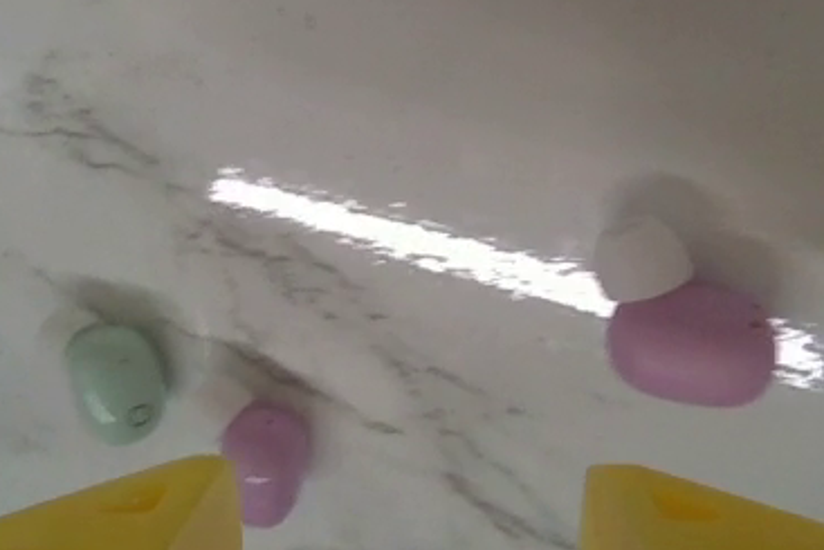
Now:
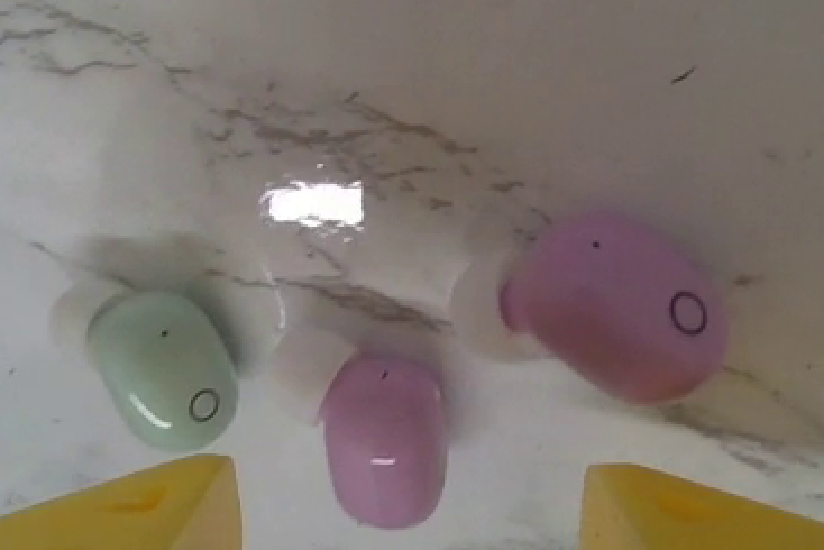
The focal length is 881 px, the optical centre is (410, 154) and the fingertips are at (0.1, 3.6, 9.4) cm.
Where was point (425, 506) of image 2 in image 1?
[279, 516]
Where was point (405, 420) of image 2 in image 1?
[278, 454]
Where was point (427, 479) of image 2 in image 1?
[284, 497]
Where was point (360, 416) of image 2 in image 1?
[247, 445]
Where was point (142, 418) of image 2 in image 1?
[91, 414]
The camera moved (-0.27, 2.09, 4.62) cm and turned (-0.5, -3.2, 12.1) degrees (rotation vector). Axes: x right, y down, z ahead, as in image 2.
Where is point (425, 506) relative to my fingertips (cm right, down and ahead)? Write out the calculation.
Same point in image 1: (279, 516)
Lens distortion: small, but the parallax is too slight for a reliable depth
Depth ≈ 10.3 cm
Right of the camera = (x - centre x) * depth / focal length = (425 - 410) * 10.3 / 881 = 0.2 cm
Down from the camera = (y - centre y) * depth / focal length = (506 - 154) * 10.3 / 881 = 4.1 cm
From the fingertips = (right, down, depth) - fingertips = (0.2, 4.1, 10.3) - (0.1, 3.6, 9.4) = (0.1, 0.5, 0.9) cm
Between the fingers? maybe
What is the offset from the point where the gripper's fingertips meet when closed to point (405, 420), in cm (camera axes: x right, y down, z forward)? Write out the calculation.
Same point in image 1: (278, 454)
Lens distortion: small
With the camera's turn undone = (278, 454) rotated by (0.5, 3.2, -12.1) degrees = (392, 460)
Parallax in y = 460 - 420 = 40 px
Pixels from centre = 460 - 154 = 306 px
Depth = (focal length * move down - pixels from centre * move ahead) / parallax = (881 * 2.09 - 306 * 4.62) / 40 = (1841.29 - 1413.72) / 40 = 427.57 / 40 = 10.7 cm
Right of the camera = (x - centre x) * depth / focal length = (405 - 410) * 10.7 / 881 = -0.1 cm
Down from the camera = (y - centre y) * depth / focal length = (420 - 154) * 10.7 / 881 = 3.2 cm
From the fingertips = (right, down, depth) - fingertips = (-0.1, 3.2, 10.7) - (0.1, 3.6, 9.4) = (-0.2, -0.4, 1.3) cm
Between the fingers? maybe
